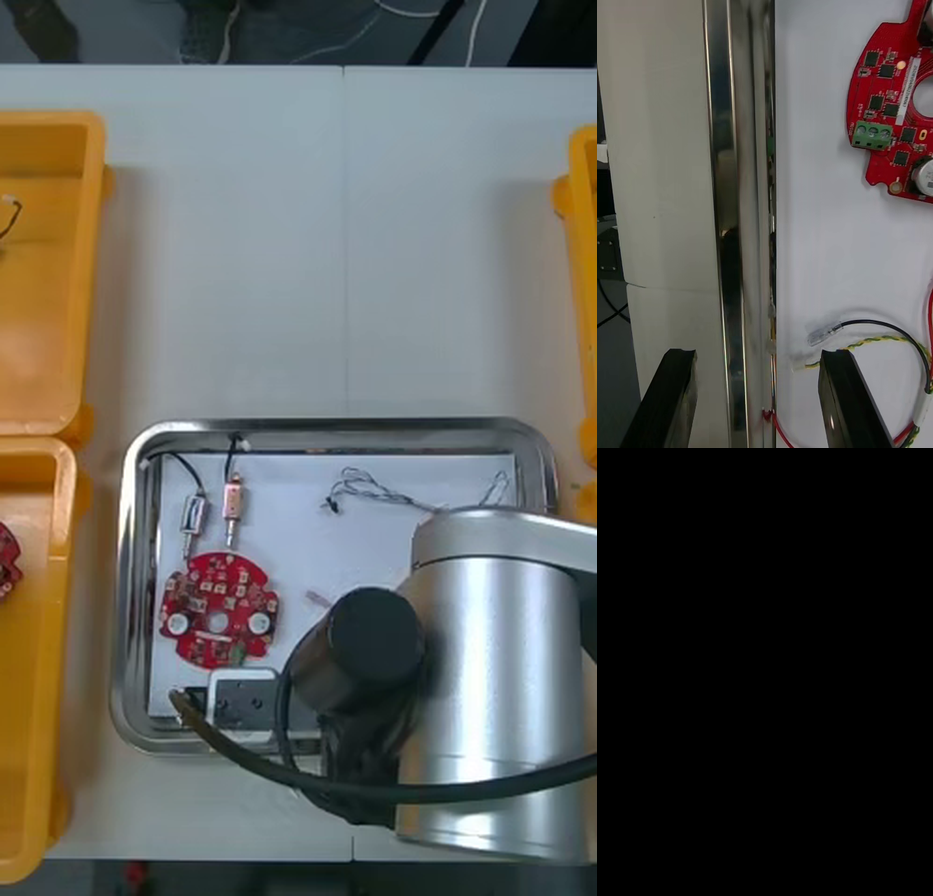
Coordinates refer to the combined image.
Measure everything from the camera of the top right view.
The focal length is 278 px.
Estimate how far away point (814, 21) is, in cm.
12.6
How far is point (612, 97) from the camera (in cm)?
15.2
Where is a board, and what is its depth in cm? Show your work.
Location: (894, 119)
Opposite edges: (889, 23), (889, 193)
Size in the image = 193 - 23 = 170 px
Actual size ≈ 7.4 cm
Distance from the camera = focal length × actual size / size in the image = 278 × 7.4 / 170 = 12.1 cm
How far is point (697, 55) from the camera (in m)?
0.138
